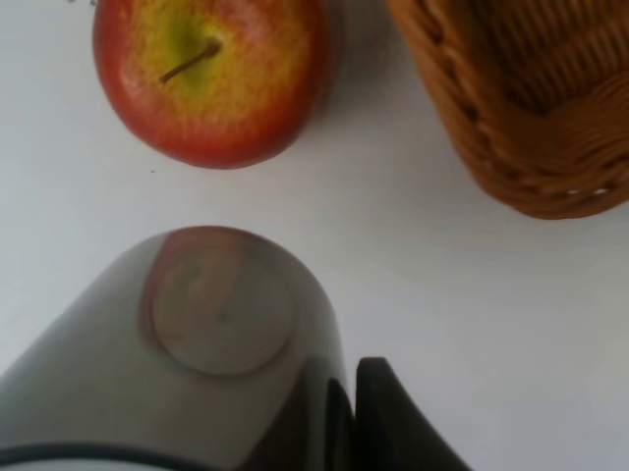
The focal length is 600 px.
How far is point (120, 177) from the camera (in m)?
0.264
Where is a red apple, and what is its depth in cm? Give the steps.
Pixel: (210, 74)
Endpoints: (102, 84), (321, 84)
Size in pixels = 321 - 102 = 219 px
Physical size ≈ 7.0 cm
Depth = focal length × physical size / size in pixels = 600 × 7.0 / 219 = 19.2 cm
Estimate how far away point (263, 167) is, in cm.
26.2
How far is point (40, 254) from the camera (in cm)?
27.0
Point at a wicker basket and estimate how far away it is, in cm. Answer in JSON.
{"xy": [521, 109], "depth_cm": 24.1}
